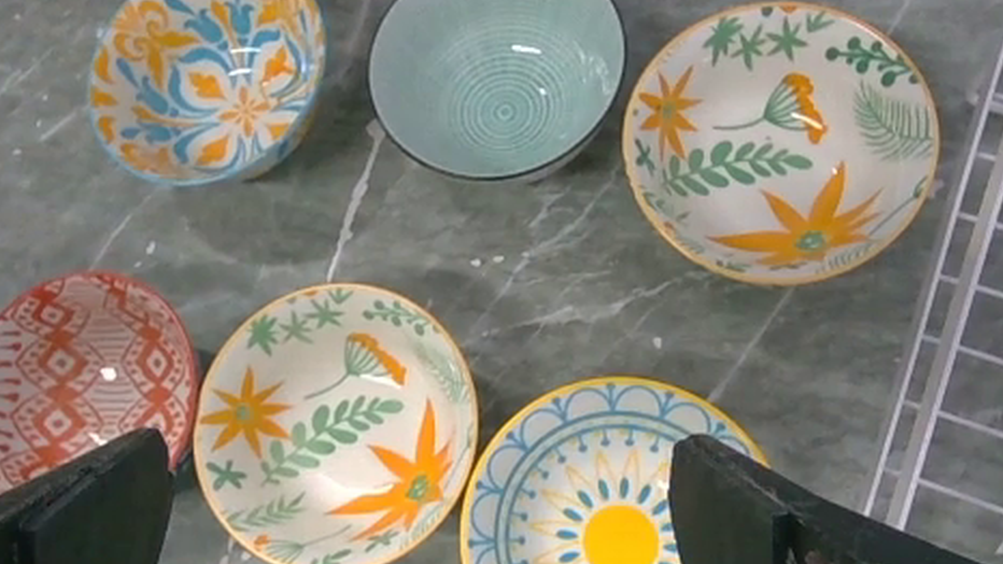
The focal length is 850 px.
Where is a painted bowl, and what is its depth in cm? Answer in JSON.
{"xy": [782, 136], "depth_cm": 38.5}
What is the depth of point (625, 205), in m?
0.40
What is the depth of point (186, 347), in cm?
36.9
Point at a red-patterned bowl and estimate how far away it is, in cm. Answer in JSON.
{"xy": [87, 362], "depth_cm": 41.8}
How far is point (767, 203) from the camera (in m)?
0.38
